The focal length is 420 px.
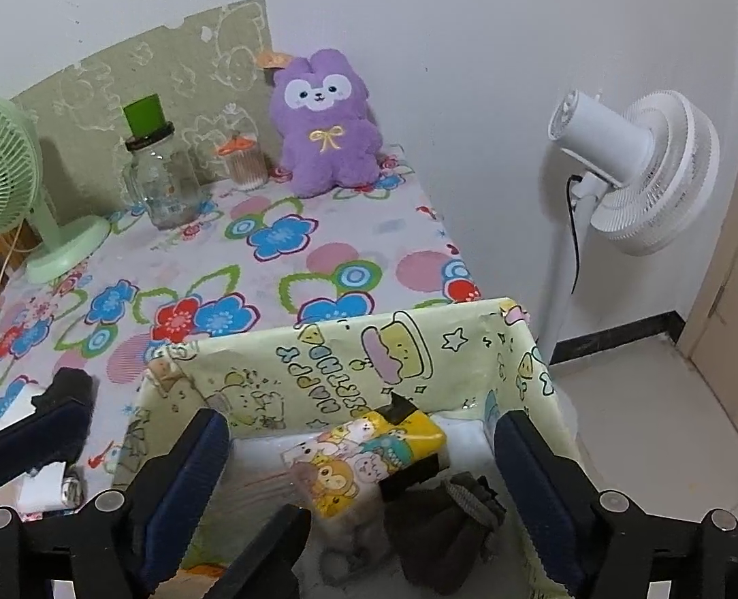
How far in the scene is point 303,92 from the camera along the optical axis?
510mm

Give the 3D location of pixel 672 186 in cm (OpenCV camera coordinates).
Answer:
(40.9, -15.4, 44.1)

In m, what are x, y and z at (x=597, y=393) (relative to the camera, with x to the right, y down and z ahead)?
(0.661, 0.267, 1.064)

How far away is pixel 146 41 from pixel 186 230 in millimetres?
317

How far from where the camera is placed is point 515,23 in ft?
1.78

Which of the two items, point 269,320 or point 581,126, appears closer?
point 269,320

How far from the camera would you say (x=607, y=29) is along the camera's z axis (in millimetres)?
544

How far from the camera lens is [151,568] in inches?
2.42

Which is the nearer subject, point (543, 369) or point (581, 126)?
point (543, 369)

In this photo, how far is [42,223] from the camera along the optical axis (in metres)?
0.51

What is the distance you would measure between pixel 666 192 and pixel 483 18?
0.38 m

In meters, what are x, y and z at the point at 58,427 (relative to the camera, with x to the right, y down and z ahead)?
(-0.120, 0.049, 0.124)

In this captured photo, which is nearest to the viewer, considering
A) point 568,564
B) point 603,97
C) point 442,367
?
point 568,564

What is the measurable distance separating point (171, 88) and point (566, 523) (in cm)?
69.6

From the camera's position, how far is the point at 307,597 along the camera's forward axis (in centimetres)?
18.1

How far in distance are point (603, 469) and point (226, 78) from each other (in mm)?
1175

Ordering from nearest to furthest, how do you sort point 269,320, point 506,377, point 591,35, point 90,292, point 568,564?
point 568,564
point 506,377
point 269,320
point 90,292
point 591,35

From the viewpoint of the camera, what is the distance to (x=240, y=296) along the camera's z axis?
39.8cm

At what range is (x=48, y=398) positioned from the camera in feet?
0.88

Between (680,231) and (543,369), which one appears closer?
(543,369)

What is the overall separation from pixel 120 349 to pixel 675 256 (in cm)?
122.9

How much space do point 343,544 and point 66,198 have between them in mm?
749

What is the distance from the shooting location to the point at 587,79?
0.61 metres
